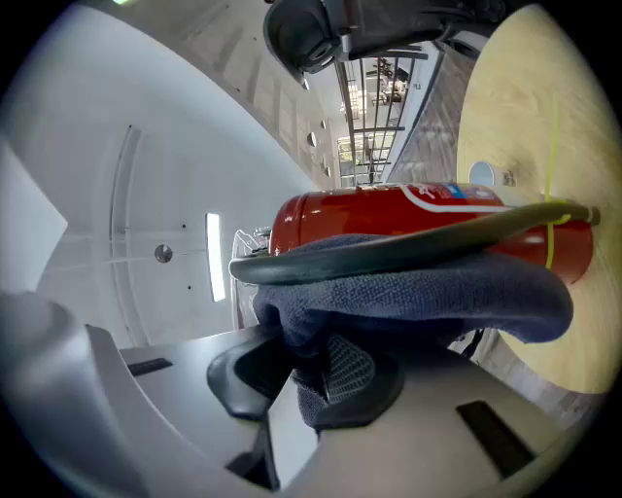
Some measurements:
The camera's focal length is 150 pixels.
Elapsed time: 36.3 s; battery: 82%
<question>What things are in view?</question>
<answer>A red fire extinguisher with a black hose, a dark blue cloth, a wooden table, a black chair, a cup-like object and a ceiling light.</answer>
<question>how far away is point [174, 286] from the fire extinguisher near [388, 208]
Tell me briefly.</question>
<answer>Roughly 9.6 feet.</answer>
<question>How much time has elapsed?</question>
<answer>36.3 s</answer>
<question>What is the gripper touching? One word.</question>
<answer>Cloth</answer>
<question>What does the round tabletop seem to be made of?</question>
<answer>Light wood</answer>
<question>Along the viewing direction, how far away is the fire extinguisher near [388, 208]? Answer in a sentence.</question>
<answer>The fire extinguisher near [388, 208] sits about 0.3 feet away.</answer>
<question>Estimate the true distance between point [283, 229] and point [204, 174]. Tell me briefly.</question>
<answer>Just about 11.1 feet.</answer>
